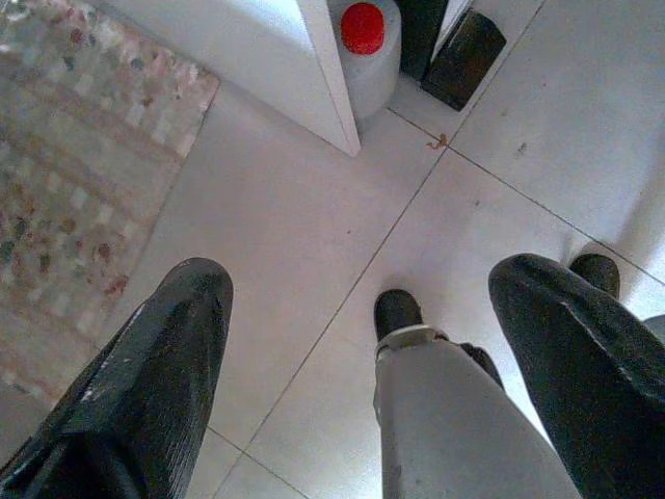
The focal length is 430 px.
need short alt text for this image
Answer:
Gripper view of tiled floor and feet
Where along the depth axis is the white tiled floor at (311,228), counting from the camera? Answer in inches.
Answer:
25.6 inches
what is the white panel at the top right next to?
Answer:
a pale container with a red cap
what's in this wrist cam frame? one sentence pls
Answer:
A downward view past two dark gripper fingers of a pale tiled floor, with a patterned rug on the left, a red-capped container by a white panel at the top, and someone's legs and dark shoes at the lower right.
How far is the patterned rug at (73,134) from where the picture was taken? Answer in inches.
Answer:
27.4 inches
